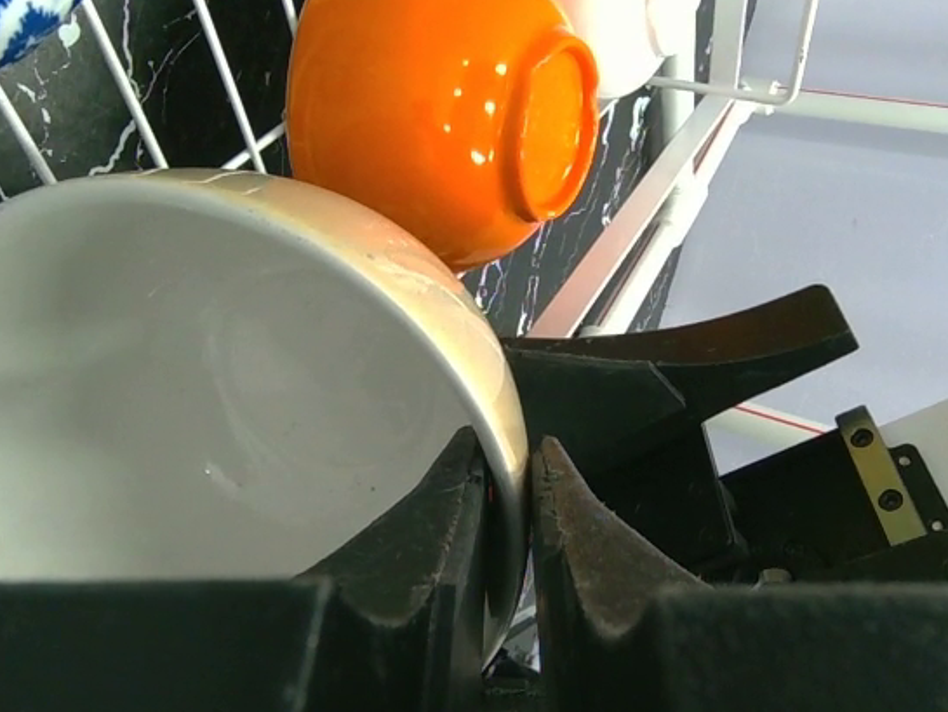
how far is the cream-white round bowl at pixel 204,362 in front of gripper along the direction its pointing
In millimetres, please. 19
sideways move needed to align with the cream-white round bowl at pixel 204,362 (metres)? left: 0.065
